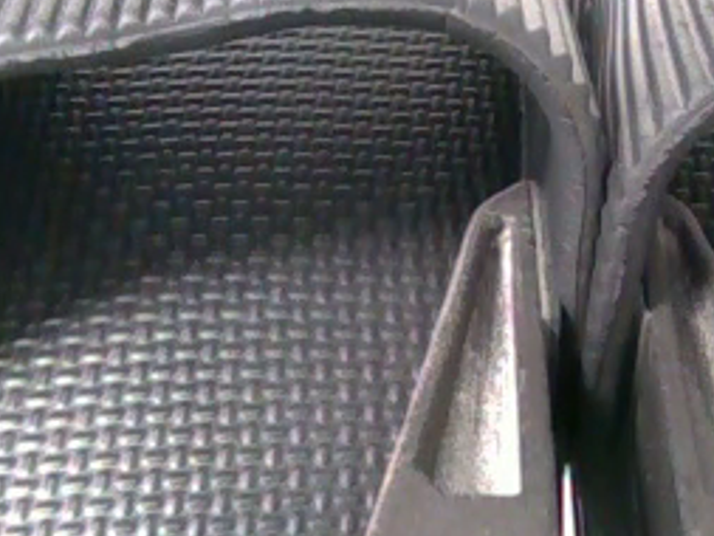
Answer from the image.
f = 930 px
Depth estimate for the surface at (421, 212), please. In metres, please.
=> 0.135 metres
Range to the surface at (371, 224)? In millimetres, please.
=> 134 millimetres
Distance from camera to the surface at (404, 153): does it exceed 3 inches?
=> yes
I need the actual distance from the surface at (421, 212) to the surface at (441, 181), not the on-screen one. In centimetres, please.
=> 0.6 centimetres
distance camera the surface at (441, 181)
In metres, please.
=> 0.136 metres
